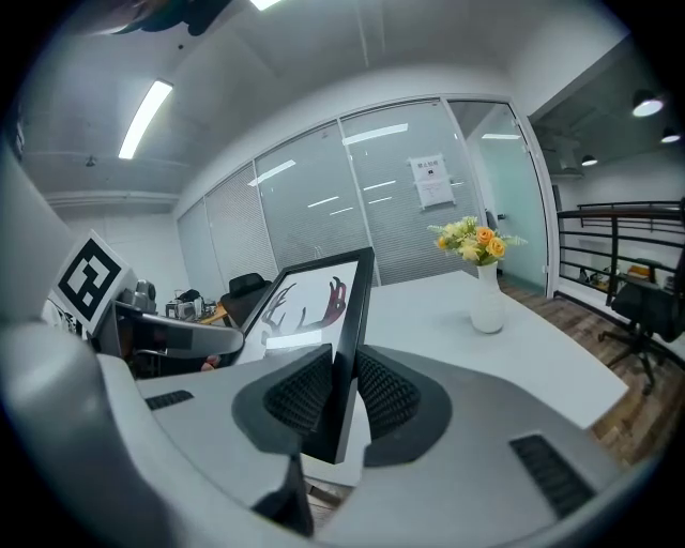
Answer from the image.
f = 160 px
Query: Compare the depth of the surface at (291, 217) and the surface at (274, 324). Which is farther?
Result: surface at (291, 217)
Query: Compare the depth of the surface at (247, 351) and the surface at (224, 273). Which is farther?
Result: surface at (224, 273)
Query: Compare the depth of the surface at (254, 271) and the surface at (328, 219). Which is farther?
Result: surface at (254, 271)
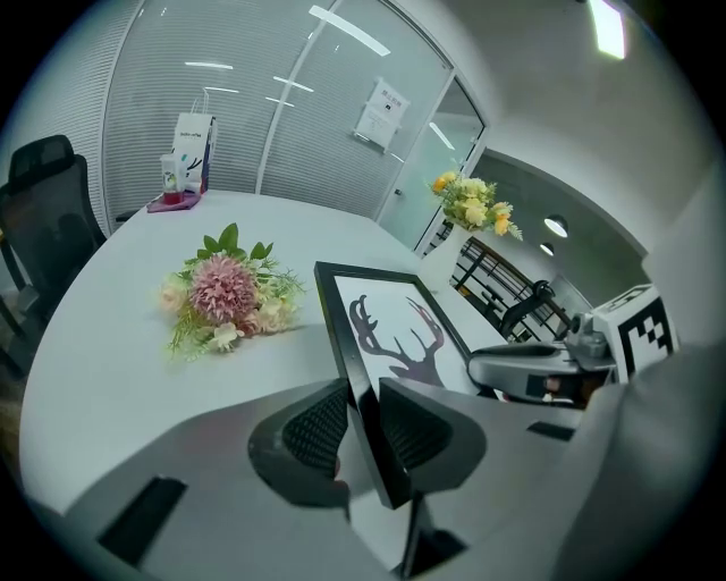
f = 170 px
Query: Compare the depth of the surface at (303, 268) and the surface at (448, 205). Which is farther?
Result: surface at (448, 205)
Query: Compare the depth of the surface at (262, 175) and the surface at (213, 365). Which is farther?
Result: surface at (262, 175)
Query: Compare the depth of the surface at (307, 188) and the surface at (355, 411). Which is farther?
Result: surface at (307, 188)
